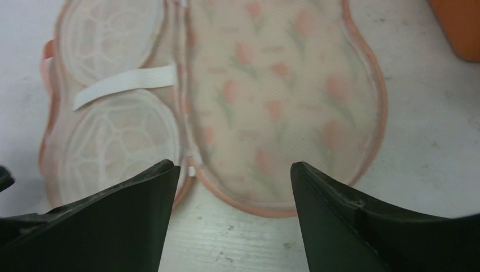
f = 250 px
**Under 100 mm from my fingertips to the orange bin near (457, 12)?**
No.

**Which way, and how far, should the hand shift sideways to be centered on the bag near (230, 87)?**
For the bag near (230, 87): 5 mm left.

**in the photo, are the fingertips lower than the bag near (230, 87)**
Yes.

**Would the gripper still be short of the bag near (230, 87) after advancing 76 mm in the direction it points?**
Yes.

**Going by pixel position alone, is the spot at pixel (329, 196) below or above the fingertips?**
In the 2D image, the spot at pixel (329, 196) is below the fingertips.

